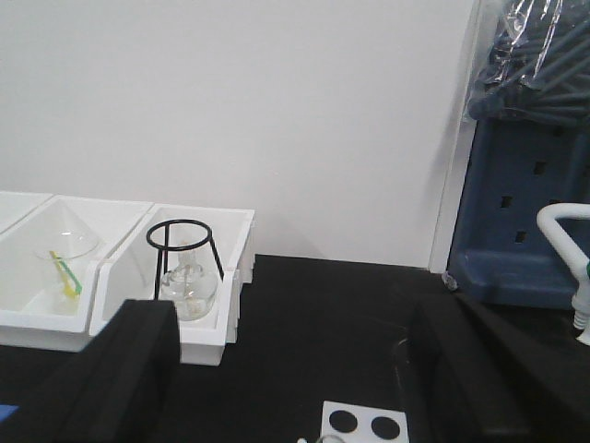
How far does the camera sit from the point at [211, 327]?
606 millimeters.

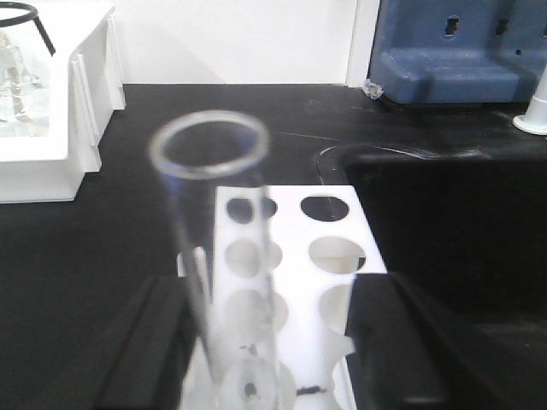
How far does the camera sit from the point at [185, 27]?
541 millimeters.

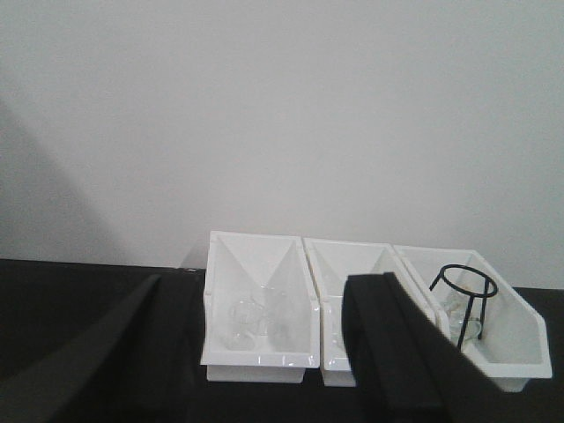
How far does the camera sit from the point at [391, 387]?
74 millimeters.

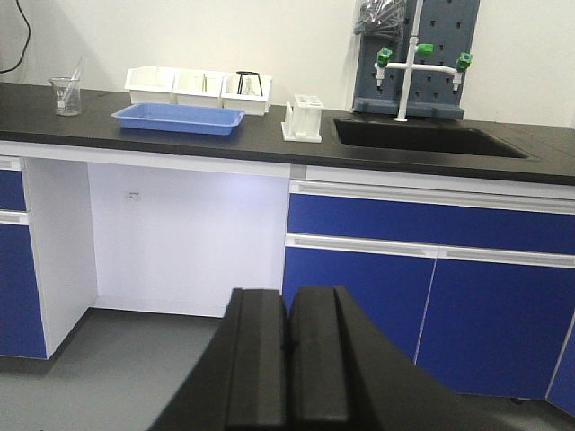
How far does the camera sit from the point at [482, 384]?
1273 millimeters.

